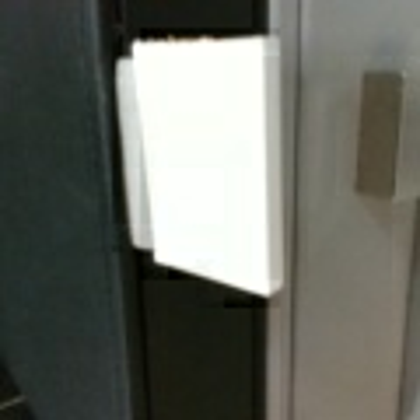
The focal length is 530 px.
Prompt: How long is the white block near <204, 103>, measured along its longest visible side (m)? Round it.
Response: around 0.04 m

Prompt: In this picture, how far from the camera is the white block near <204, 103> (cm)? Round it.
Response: 9 cm or so.

